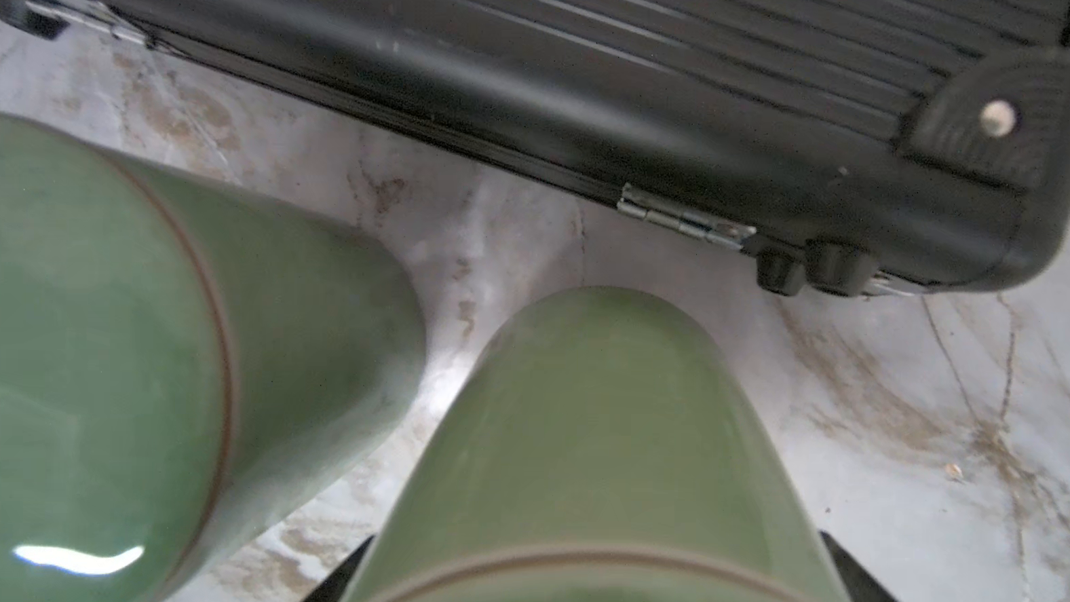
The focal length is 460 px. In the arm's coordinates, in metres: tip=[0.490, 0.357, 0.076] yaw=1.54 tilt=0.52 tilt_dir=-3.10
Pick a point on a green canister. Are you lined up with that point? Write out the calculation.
Green canister: at (190, 332)
Where the gripper would land: (608, 475)
Error right in the picture ≈ -0.057 m
Error up in the picture ≈ 0.043 m
Picture right, in the arm's axes = (cos(yaw), sin(yaw)) = (cos(1.54), sin(1.54)) = (0.031, 1.000)
Picture up, in the arm's axes = (-sin(yaw), cos(yaw)) = (-1.000, 0.031)
Move = error right × picture right + error up × picture up = -0.057 × (0.031, 1.000) + 0.043 × (-1.000, 0.031) = (-0.045, -0.056) m
Target = tip + move = (0.490, 0.357) + (-0.045, -0.056) = (0.445, 0.301) m
Distance to move = √((-0.045)² + (-0.056)²) = 0.072 m
Lined up (within 0.02 m)? 0.072 ≥ 0.02, so no
